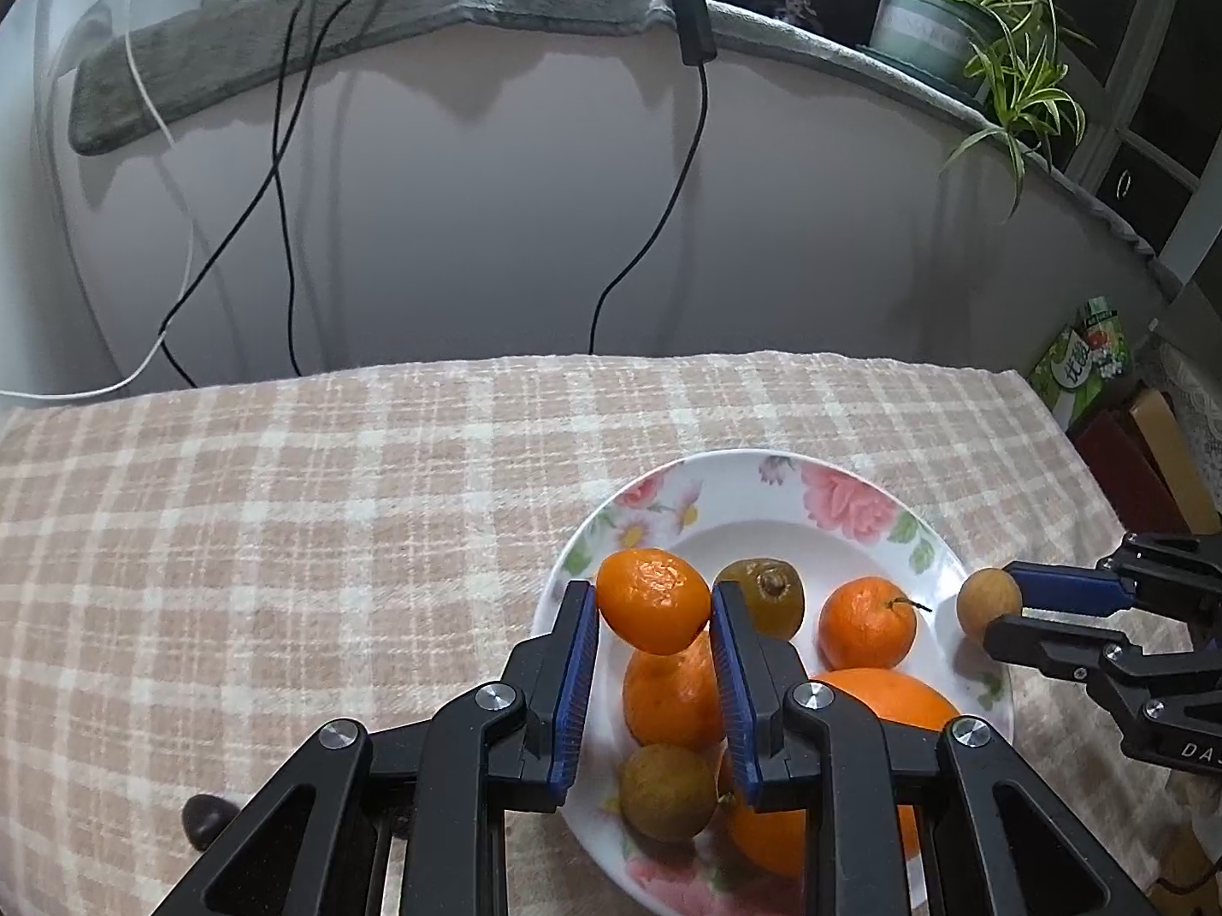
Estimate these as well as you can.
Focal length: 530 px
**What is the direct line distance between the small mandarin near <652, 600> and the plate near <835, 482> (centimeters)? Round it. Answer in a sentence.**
The straight-line distance between the small mandarin near <652, 600> and the plate near <835, 482> is 12 centimeters.

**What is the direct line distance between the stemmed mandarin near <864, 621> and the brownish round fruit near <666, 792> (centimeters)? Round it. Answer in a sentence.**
The straight-line distance between the stemmed mandarin near <864, 621> and the brownish round fruit near <666, 792> is 9 centimeters.

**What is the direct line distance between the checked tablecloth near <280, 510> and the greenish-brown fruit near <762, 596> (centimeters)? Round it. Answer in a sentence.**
The straight-line distance between the checked tablecloth near <280, 510> and the greenish-brown fruit near <762, 596> is 19 centimeters.

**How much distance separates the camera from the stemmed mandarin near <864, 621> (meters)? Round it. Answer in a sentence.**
The estimated depth of the stemmed mandarin near <864, 621> from the camera is 0.16 meters.

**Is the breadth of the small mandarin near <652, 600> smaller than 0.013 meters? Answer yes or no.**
no

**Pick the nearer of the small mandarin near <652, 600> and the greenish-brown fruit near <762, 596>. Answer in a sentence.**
Comparing the small mandarin near <652, 600> with the greenish-brown fruit near <762, 596>, the nearer to the camera is the small mandarin.

